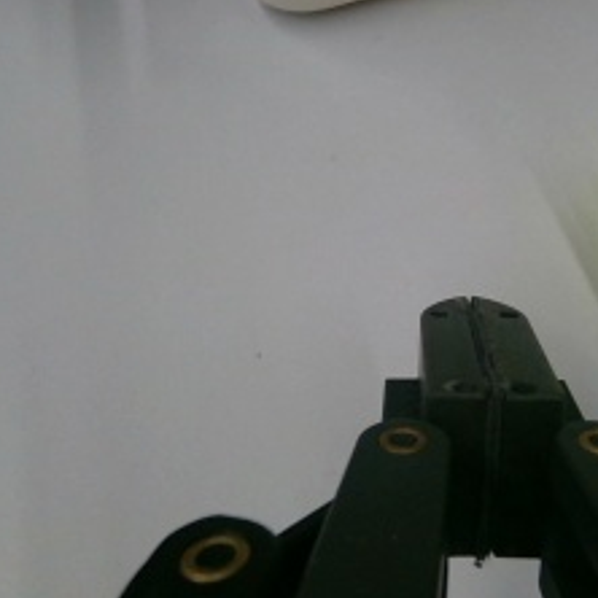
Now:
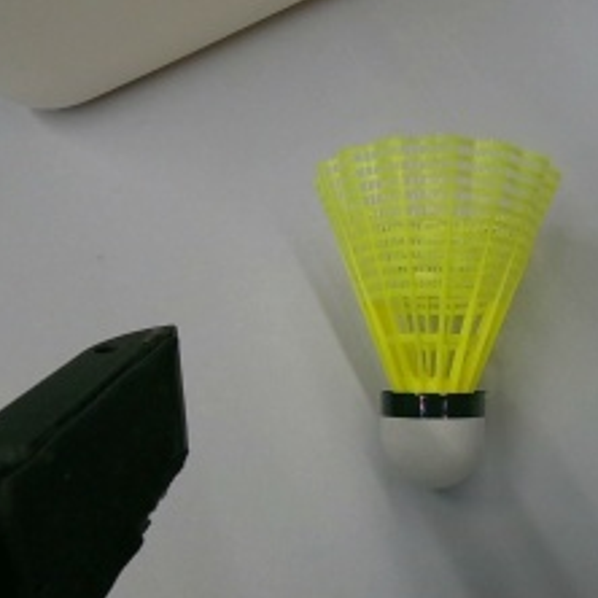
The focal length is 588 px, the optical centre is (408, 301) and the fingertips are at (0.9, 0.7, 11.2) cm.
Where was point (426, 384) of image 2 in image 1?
out of view
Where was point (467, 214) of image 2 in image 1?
out of view
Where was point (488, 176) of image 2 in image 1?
out of view
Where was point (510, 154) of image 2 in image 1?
out of view
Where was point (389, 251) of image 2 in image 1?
out of view
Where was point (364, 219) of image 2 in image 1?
out of view
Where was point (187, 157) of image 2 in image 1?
[425, 77]
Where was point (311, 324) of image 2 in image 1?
[556, 254]
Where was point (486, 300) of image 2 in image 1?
out of view
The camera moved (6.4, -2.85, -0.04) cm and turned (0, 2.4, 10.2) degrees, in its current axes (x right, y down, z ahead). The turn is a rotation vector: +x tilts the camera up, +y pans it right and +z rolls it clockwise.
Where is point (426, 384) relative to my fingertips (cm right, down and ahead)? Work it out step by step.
In image 1: out of view, so can't triangulate
Depth ≈ 14.1 cm
Right of the camera = (x − centre x) × depth / focal length = (426 − 408) × 14.1 / 588 = 0.4 cm
Down from the camera = (y − centre y) × depth / focal length = (384 − 301) × 14.1 / 588 = 2.0 cm
From the fingertips = (right, down, depth) − fingertips = (0.4, 2.0, 14.1) − (0.9, 0.7, 11.2) = (-0.5, 1.3, 2.9) cm
Between the fingers? no
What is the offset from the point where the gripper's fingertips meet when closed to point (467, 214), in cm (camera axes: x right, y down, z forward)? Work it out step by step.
In image 1: out of view, so can't triangulate
Depth ≈ 13.1 cm
Right of the camera = (x − centre x) × depth / focal length = (467 − 408) × 13.1 / 588 = 1.3 cm
Down from the camera = (y − centre y) × depth / focal length = (214 − 301) × 13.1 / 588 = -1.9 cm
From the fingertips = (right, down, depth) − fingertips = (1.3, -1.9, 13.1) − (0.9, 0.7, 11.2) = (0.4, -2.6, 1.9) cm
Between the fingers? no
